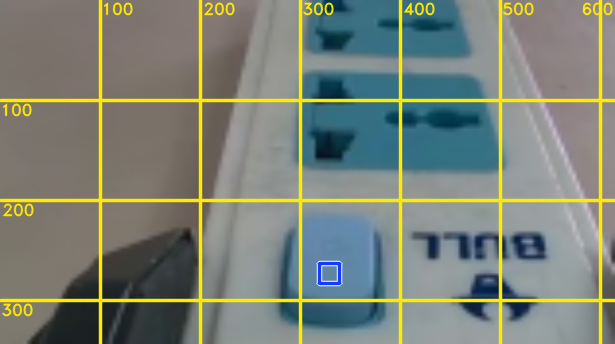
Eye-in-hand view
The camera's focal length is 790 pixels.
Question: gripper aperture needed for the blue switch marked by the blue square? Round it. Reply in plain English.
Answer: Approximately 1 cm.

